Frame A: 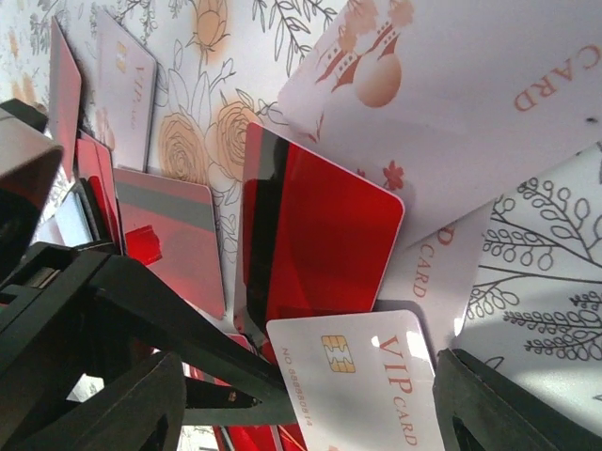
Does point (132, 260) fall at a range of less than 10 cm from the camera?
No
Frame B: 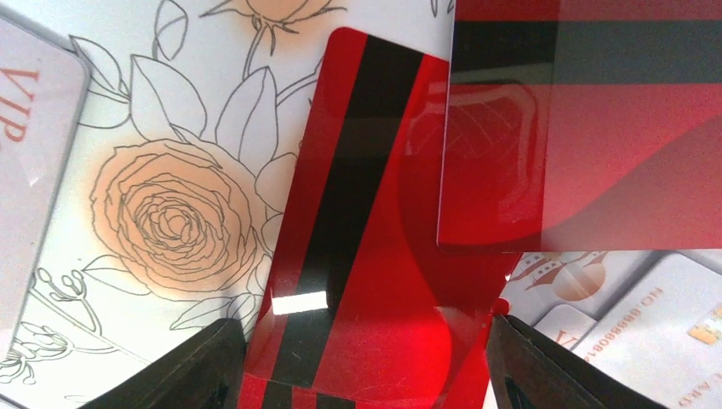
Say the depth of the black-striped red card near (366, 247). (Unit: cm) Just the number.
8.4
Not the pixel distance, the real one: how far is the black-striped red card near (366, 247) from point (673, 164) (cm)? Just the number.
6.8
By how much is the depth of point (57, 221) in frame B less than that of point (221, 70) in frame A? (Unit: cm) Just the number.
4.9
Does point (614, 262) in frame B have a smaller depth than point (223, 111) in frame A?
Yes
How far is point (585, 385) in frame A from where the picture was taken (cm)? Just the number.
7.4
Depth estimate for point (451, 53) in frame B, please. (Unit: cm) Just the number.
6.8
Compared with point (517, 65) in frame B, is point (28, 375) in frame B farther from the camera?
Yes
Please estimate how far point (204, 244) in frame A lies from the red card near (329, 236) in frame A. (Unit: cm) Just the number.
6.8
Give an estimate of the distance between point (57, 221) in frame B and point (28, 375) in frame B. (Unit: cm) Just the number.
5.2
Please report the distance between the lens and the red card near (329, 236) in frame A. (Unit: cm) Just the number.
11.2
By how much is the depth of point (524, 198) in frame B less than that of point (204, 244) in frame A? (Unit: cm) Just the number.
8.2
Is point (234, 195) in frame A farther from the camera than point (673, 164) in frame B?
Yes
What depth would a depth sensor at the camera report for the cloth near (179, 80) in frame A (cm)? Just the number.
14.9
